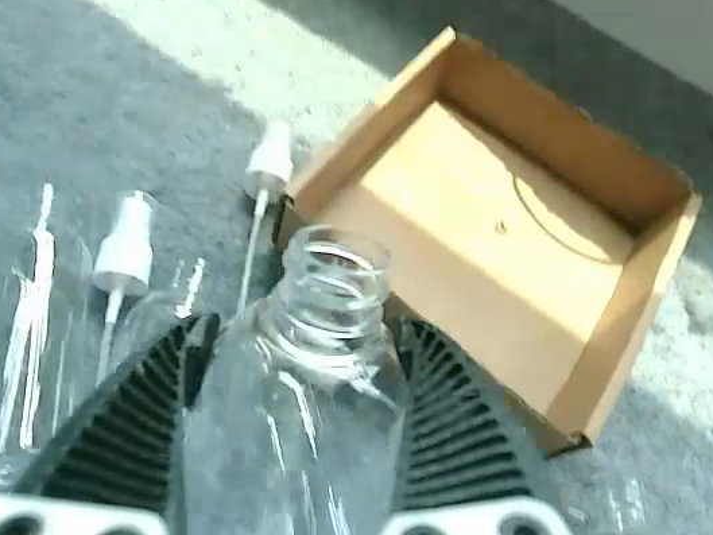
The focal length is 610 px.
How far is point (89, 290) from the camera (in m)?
0.264
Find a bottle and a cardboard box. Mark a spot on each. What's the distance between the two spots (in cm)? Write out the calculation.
Bottle: pixel (293, 427), depth: about 11.5 cm
Cardboard box: pixel (533, 231), depth: about 32.5 cm
Gap in the image plane: about 12.1 cm
Depth gap = 32.5 - 11.5 = 21.0 cm
Straight-line distance = sqrt(gap in the image plane^2 + depth gap^2) = sqrt(12.1^2 + 21.0^2) = 24.2 cm
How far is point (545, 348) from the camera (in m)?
0.289
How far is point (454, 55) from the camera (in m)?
0.346
